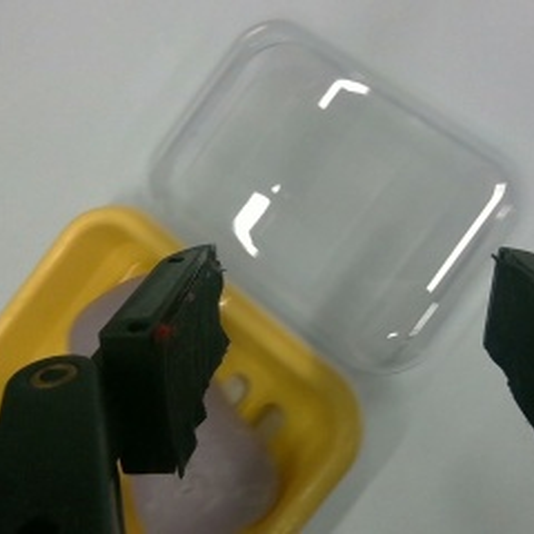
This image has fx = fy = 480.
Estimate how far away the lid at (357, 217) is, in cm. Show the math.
Real size ≈ 13.5 cm
Opposite edges: (196, 100), (453, 287)
Size in the image = √((453 - 196)² + (287 - 100)²) = 318 px
Depth = focal length × real size / size in the image = 480 × 13.5 / 318 = 20.4 cm
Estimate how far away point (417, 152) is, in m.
0.193
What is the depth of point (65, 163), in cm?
22.1
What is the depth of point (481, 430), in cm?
18.0
